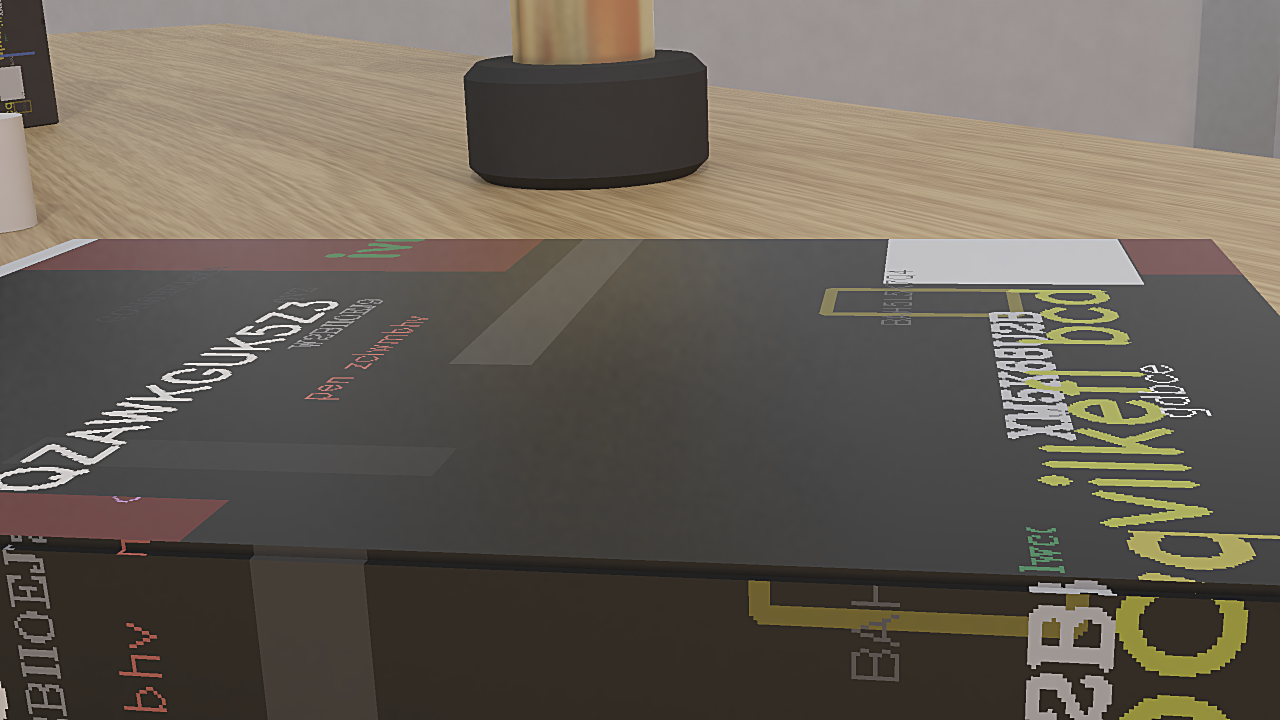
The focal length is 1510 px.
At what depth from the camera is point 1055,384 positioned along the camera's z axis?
170 millimetres

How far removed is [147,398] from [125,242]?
10.5 centimetres

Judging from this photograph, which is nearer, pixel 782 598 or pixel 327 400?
pixel 782 598

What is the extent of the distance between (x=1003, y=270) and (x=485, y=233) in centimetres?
18.1

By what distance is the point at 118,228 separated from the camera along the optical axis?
40.6 centimetres

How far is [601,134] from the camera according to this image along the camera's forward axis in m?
0.431

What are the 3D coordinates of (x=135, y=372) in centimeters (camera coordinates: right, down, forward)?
(-6.3, 0.2, 18.9)

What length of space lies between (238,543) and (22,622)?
0.023 meters

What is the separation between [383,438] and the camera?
0.526ft

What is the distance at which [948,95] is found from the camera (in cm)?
295.8

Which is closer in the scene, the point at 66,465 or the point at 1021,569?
the point at 1021,569

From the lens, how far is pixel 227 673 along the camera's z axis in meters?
0.136

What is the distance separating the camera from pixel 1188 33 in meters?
2.737

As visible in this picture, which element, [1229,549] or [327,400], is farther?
[327,400]

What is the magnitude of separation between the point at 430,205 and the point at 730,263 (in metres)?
0.201

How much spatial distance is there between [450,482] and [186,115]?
573 mm

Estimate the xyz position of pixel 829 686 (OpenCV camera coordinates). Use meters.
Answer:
(0.016, 0.027, 0.126)

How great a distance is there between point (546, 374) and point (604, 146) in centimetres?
25.8

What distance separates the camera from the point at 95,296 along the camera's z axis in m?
0.232

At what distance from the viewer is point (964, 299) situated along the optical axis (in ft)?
0.688

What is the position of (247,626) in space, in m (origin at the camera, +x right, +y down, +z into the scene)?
(-0.035, 0.024, 0.134)
